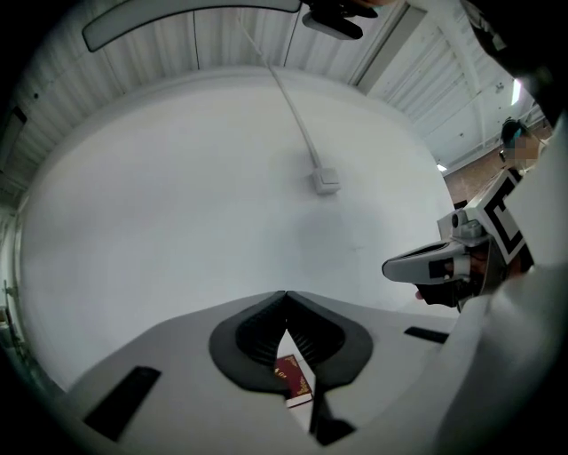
Query: Depth of the small box at x=327, y=182 from the viewer (centimetres)?
Result: 42.6 cm.
Query: Depth of the spot at pixel x=348, y=316 from the viewer (centimetres)?
Result: 6.4 cm.
Query: Depth of the spot at pixel x=332, y=227 from the viewer (centimetres)?
Result: 44.2 cm.
Query: Depth of the spot at pixel x=243, y=141 from the viewer (centimetres)?
Result: 43.5 cm.
Query: Depth of the spot at pixel x=327, y=222 from the viewer (centimetres)?
Result: 44.2 cm.
Query: Depth of the spot at pixel x=257, y=314 from the viewer (centimetres)?
Result: 7.0 cm.
